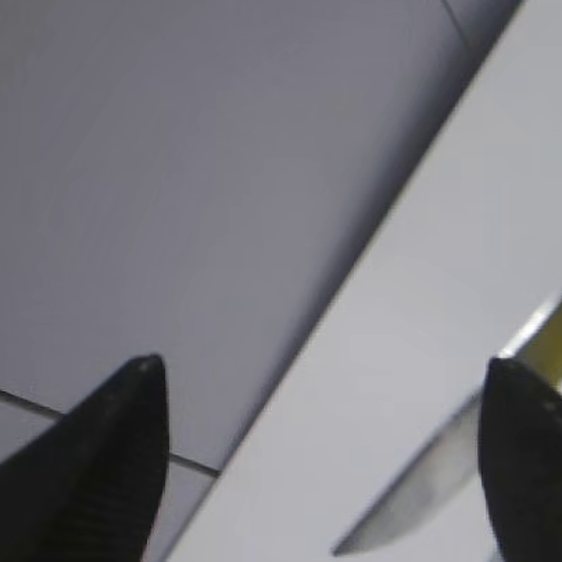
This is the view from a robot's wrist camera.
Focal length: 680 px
The blade: nearer than 60 cm to the end effector's fingertips?
a: No b: Yes
-> b
